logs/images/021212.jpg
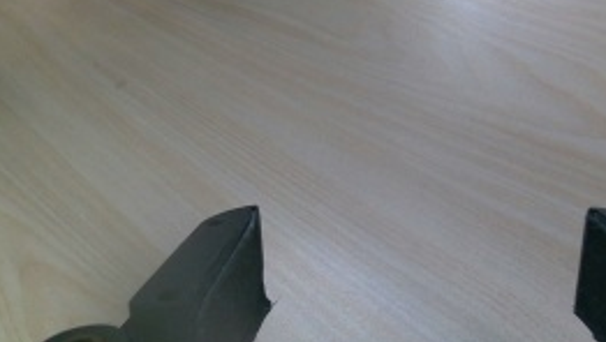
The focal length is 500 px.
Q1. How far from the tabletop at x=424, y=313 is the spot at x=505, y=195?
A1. 2.0 inches

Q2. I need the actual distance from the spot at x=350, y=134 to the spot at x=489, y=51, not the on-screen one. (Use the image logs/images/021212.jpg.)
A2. 2.8 inches

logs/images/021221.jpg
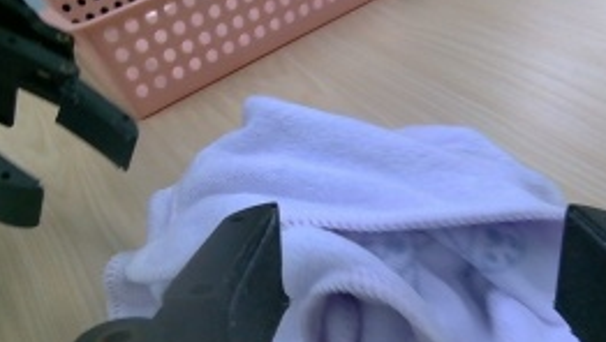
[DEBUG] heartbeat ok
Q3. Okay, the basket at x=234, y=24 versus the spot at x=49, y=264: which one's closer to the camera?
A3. The spot at x=49, y=264

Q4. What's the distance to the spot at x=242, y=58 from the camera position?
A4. 17.2 inches

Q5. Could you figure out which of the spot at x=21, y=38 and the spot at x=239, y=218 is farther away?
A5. The spot at x=21, y=38

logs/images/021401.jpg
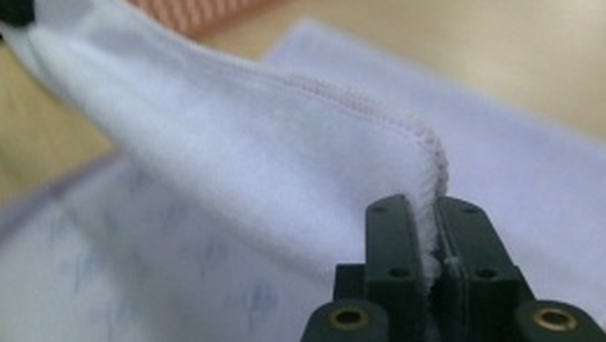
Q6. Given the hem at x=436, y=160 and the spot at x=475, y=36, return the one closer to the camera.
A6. The hem at x=436, y=160

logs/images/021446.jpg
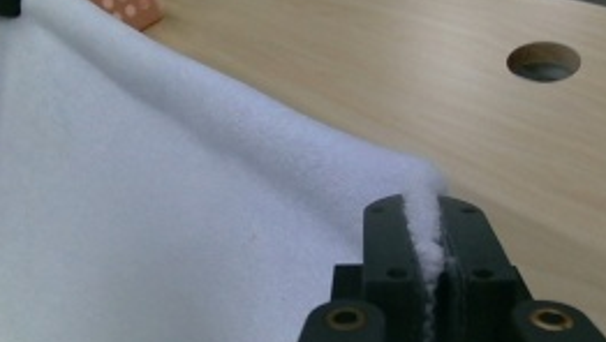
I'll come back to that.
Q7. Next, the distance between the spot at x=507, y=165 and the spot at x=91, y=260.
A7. 8.6 inches

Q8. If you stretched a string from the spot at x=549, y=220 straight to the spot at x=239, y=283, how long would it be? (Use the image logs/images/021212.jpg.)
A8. 4.4 inches

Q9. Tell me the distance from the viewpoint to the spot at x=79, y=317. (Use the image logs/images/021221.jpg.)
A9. 10.9 inches

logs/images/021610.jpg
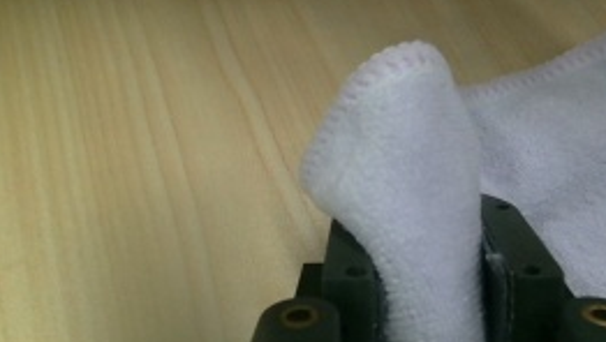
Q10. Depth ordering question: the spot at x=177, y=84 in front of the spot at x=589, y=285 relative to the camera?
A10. No

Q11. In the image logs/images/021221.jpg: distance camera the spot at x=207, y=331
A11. 2.7 inches

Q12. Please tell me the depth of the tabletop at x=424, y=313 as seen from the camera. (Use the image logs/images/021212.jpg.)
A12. 5.7 inches

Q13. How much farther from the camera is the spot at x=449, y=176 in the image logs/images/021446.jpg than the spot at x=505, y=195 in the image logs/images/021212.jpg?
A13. 4.9 inches

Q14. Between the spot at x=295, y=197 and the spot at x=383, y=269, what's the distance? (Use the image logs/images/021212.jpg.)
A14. 1.8 inches

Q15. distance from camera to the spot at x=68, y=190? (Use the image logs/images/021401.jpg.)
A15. 16.0 inches

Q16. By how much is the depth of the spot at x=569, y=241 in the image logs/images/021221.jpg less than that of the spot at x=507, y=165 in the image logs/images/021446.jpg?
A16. 7.5 inches

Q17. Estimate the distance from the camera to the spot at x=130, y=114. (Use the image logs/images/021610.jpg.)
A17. 5.7 inches

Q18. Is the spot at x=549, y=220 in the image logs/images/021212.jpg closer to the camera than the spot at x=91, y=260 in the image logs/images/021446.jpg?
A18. Yes

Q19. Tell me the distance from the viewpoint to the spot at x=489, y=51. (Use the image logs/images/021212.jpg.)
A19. 8.2 inches

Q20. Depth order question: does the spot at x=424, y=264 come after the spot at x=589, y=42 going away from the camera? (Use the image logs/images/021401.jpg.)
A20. No

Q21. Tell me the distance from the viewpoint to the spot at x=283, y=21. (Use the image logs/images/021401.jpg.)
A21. 21.8 inches

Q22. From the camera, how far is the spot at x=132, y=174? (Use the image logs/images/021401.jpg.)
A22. 15.9 inches

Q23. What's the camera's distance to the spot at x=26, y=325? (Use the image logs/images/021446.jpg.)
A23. 9.3 inches

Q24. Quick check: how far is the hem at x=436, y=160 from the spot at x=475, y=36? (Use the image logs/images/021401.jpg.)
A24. 15.3 inches

